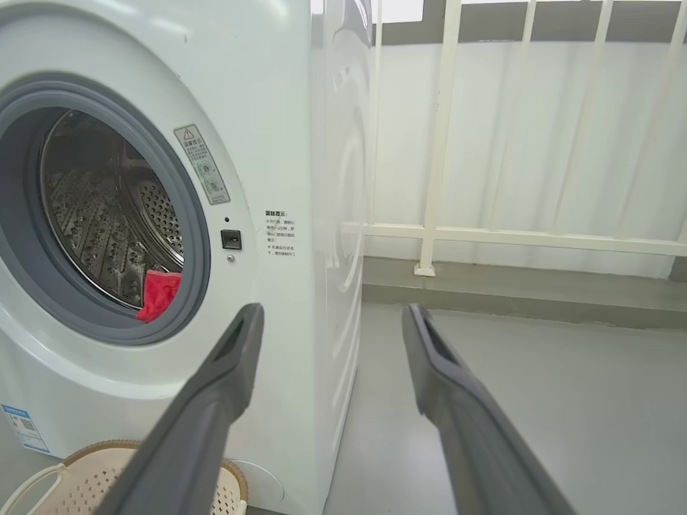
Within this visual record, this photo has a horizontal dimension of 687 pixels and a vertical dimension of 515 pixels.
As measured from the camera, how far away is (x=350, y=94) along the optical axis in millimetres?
441

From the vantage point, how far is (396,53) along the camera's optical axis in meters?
1.009

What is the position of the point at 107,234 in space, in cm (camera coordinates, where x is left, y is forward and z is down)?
(47.9, 67.2, -4.7)

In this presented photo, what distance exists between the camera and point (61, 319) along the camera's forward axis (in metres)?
0.464

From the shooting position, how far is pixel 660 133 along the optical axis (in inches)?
40.17

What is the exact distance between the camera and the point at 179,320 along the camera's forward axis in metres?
0.426

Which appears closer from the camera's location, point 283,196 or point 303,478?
point 283,196

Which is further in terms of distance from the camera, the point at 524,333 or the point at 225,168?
the point at 524,333

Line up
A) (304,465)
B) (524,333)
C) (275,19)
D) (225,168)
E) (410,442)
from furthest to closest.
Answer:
1. (524,333)
2. (410,442)
3. (304,465)
4. (225,168)
5. (275,19)

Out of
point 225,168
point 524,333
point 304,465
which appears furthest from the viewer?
point 524,333

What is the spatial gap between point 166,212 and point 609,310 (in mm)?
1264

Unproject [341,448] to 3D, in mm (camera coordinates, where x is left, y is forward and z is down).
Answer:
(6, 659, 359)

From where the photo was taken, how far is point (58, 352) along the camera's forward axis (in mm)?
490

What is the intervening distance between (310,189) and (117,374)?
41.5 centimetres

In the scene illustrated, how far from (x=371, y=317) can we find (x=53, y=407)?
768 mm

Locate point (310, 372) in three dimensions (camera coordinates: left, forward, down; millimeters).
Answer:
(39, 397, 130)

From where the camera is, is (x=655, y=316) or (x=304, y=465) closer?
(x=304, y=465)

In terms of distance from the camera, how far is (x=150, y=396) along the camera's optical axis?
1.534 feet

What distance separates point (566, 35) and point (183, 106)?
1.098 m

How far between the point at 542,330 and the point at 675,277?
1.853 ft

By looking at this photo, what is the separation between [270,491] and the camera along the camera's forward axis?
49.3 centimetres

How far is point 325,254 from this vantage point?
38.9 centimetres

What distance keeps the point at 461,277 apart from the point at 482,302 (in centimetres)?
11.5
